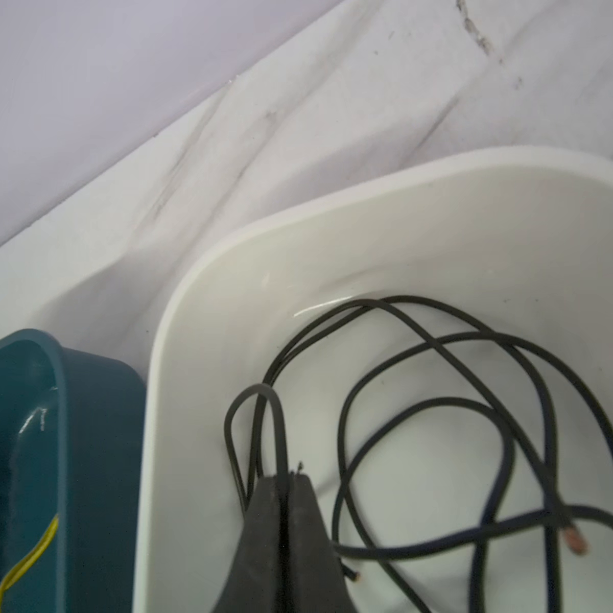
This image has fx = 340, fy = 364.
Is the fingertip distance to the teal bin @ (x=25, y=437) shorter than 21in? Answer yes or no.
yes
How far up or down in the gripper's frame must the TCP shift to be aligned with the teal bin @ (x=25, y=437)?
4.4in down
